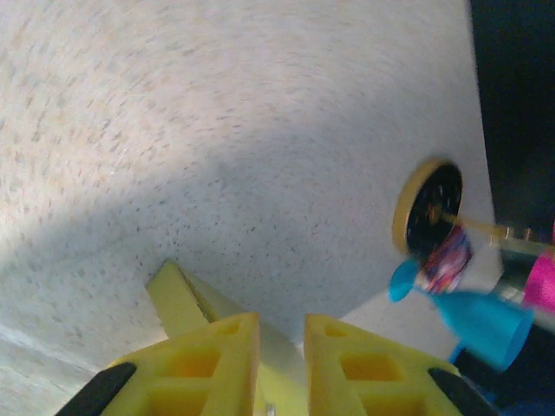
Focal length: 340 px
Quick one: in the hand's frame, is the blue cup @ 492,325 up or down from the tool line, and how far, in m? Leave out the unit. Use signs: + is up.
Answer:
-0.242
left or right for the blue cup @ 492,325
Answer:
right
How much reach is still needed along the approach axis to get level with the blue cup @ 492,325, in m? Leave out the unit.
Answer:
0.237
